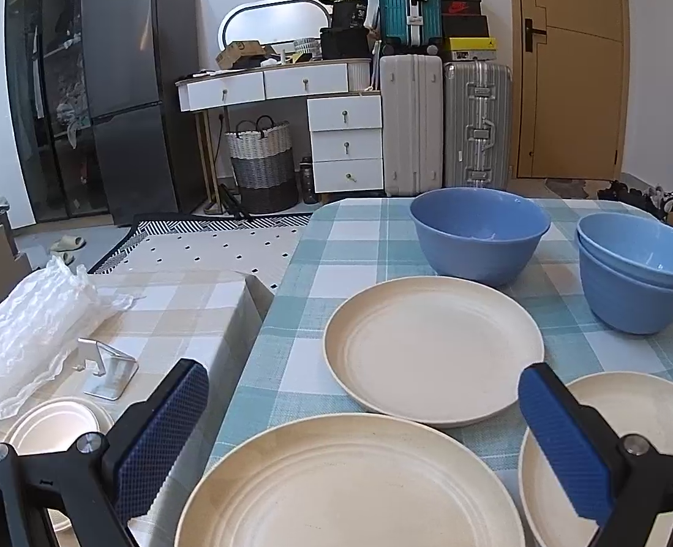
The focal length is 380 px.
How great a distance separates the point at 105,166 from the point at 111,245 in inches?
20.54

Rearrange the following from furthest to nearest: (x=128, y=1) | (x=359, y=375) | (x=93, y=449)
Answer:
(x=128, y=1) → (x=359, y=375) → (x=93, y=449)

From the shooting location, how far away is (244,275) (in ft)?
2.330

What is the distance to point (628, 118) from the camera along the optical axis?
202.5 centimetres

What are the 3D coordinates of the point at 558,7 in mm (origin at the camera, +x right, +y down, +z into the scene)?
(1446, -1759, 1699)

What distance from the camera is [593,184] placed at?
7.177 feet

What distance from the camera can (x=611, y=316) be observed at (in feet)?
1.050

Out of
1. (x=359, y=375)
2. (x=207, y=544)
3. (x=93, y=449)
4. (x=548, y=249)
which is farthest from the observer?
(x=548, y=249)

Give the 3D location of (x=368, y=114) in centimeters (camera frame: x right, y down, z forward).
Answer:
(15.3, -78.2, 173.9)

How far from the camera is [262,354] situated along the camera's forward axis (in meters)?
0.374

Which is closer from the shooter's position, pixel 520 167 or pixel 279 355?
pixel 279 355

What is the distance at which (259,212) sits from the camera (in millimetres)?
2053

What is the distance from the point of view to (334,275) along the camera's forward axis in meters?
0.499

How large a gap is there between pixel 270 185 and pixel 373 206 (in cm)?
138.5

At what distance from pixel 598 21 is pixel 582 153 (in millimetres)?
1017

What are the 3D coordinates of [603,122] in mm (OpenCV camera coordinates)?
(1918, -1076, 2050)

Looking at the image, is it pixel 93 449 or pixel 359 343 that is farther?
pixel 359 343

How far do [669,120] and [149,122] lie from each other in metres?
3.267

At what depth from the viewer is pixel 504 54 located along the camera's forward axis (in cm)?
192.8

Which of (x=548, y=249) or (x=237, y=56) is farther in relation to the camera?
(x=237, y=56)

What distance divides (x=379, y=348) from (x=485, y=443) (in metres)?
0.144

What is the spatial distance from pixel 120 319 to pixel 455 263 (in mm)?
559

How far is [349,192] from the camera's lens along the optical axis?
1.975 metres
